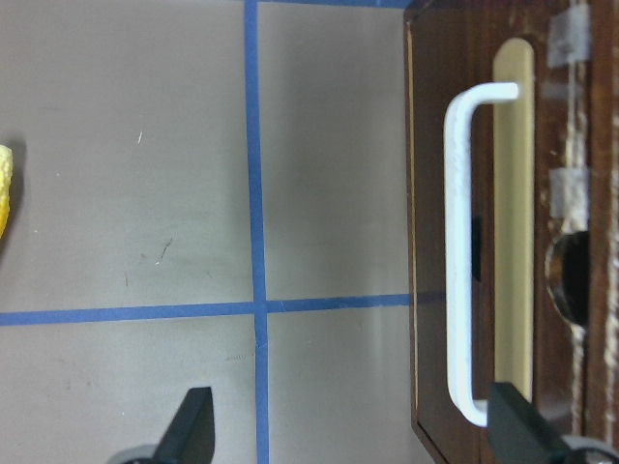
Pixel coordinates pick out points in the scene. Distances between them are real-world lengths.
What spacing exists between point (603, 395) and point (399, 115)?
250 millimetres

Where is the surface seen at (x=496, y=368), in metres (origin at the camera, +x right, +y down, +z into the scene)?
(0.095, 0.069, 0.230)

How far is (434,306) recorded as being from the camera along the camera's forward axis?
1.090ft

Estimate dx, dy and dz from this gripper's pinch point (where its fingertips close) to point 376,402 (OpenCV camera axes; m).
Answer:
(0.043, 0.087, 0.224)

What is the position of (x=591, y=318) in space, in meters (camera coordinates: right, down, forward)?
(0.109, 0.033, 0.174)

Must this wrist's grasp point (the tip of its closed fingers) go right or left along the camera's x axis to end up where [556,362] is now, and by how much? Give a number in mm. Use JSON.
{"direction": "right", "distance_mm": 93}

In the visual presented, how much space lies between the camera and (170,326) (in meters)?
0.351

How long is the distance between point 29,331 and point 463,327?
12.20 inches

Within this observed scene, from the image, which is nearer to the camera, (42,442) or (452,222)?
(452,222)

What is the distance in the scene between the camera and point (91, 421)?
0.349 meters

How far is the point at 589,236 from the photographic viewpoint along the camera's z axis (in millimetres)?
172

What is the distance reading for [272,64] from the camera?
0.342 m

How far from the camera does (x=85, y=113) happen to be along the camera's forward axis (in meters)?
0.326

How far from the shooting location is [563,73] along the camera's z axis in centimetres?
17.9

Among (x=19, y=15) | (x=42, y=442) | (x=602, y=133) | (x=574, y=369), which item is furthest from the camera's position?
(x=42, y=442)

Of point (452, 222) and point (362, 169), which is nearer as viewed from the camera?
point (452, 222)

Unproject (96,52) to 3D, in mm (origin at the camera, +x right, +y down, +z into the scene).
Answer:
(-156, -131, 323)

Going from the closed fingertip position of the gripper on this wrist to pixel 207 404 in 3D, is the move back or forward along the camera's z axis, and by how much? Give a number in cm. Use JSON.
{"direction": "back", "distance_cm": 2.3}

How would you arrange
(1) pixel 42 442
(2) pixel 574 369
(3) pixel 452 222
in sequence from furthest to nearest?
1. (1) pixel 42 442
2. (3) pixel 452 222
3. (2) pixel 574 369

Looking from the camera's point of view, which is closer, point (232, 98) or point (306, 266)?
point (232, 98)

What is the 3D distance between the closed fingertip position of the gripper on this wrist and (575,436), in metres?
0.102

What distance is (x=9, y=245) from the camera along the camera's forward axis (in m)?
0.327

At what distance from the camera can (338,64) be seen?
0.350m

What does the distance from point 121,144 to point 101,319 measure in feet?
0.438

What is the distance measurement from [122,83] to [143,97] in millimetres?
17

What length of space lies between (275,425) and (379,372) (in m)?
0.098

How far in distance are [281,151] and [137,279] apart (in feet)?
0.487
